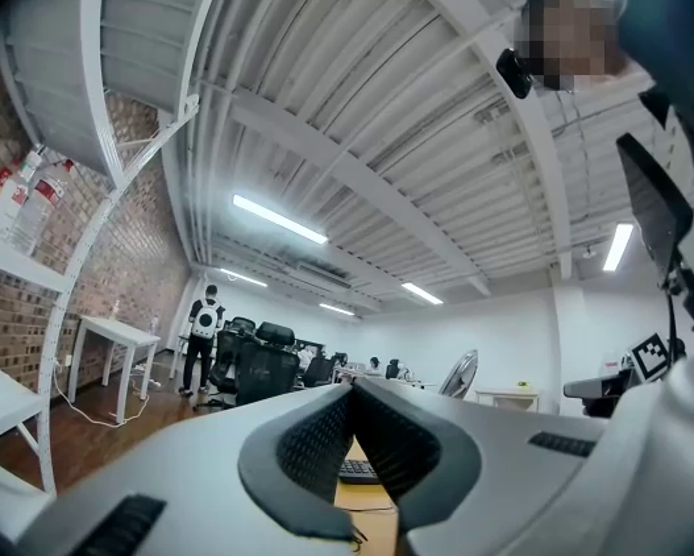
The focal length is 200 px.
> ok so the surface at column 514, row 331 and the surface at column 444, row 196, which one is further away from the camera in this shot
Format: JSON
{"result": "surface at column 514, row 331"}
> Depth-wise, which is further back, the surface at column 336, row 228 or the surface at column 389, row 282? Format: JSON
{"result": "surface at column 389, row 282"}
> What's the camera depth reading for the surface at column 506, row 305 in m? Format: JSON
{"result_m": 3.08}
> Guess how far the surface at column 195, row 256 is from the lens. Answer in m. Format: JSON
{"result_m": 3.84}
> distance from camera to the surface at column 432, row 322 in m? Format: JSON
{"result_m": 4.22}
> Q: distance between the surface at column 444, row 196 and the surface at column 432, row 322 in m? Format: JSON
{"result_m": 3.02}
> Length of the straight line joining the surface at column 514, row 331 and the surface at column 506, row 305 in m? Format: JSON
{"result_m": 0.52}
